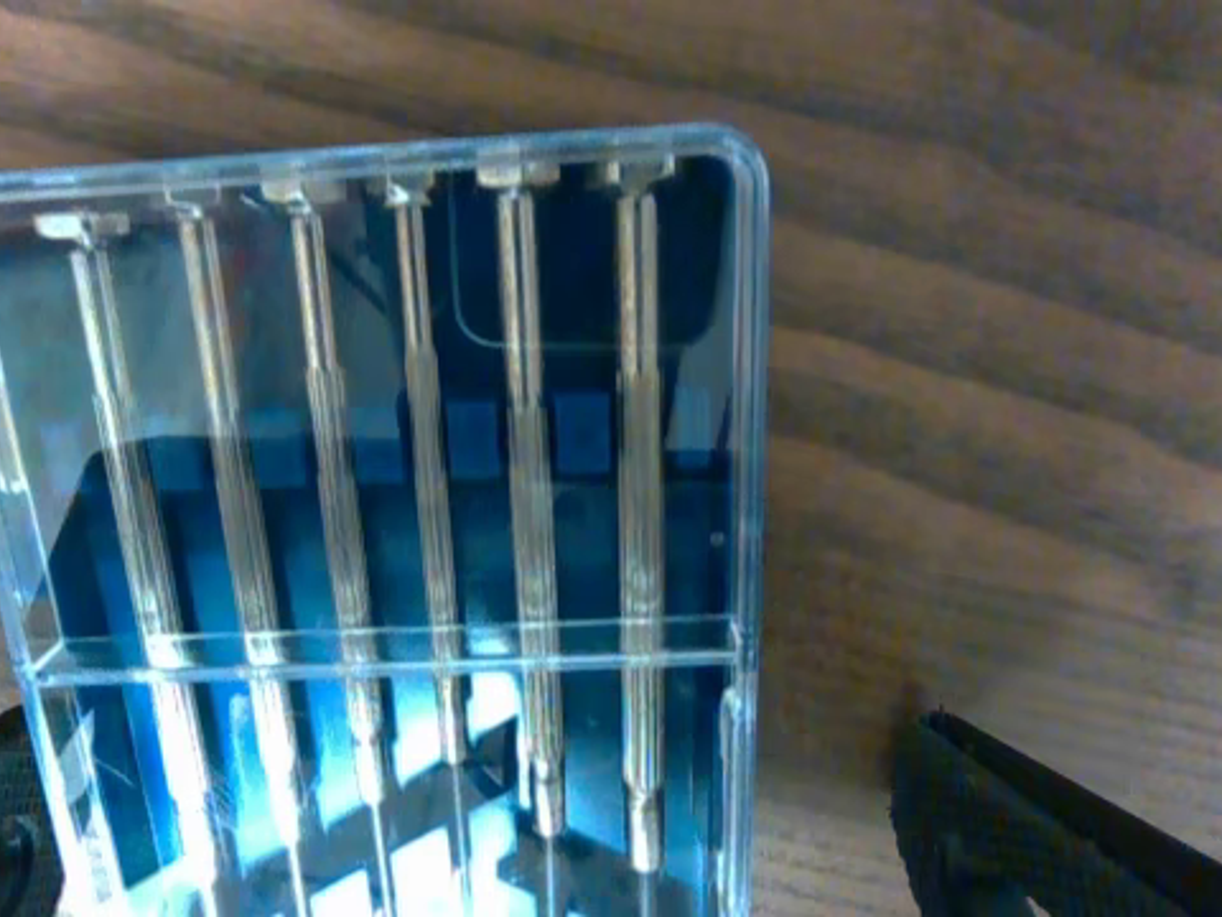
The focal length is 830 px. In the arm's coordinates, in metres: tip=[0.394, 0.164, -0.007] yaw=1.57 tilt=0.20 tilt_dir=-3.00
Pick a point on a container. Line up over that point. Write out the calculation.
Container: at (355, 380)
Going straight down, the gripper lands at: (485, 753)
Error right in the image: about -0.014 m
Error up in the image: about 0.043 m
Image right, in the arm's axes = (cos(yaw), sin(yaw)) = (cos(1.57), sin(1.57)) = (0.001, 1.000)
Image up, in the arm's axes = (-sin(yaw), cos(yaw)) = (-1.000, 0.001)
Move = error right * image right + error up * image up = -0.014 * (0.001, 1.000) + 0.043 * (-1.000, 0.001) = (-0.043, -0.014) m
Target = tip + move = (0.394, 0.164) + (-0.043, -0.014) = (0.351, 0.150) m
Distance to move = sqrt((-0.043)^2 + (-0.014)^2) = 0.045 m
Lined up before moving (within 0.02 m)? 0.045 >= 0.02, so no
